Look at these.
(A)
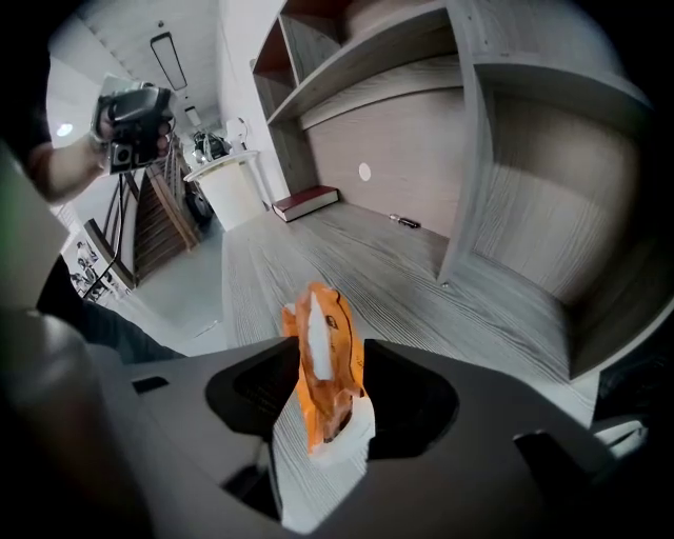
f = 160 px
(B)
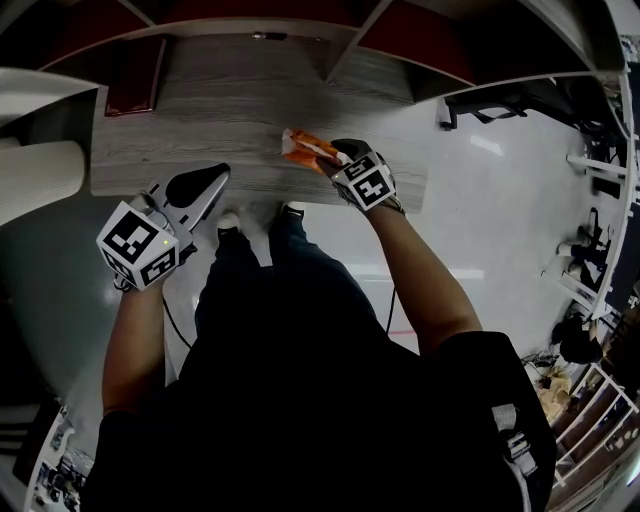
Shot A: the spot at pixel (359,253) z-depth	322 mm
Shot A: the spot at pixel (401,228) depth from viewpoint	360 mm
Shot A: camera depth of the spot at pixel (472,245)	244 mm
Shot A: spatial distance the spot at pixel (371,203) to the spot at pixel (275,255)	315 mm
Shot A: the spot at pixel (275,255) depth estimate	380 mm
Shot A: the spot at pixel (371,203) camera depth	456 mm
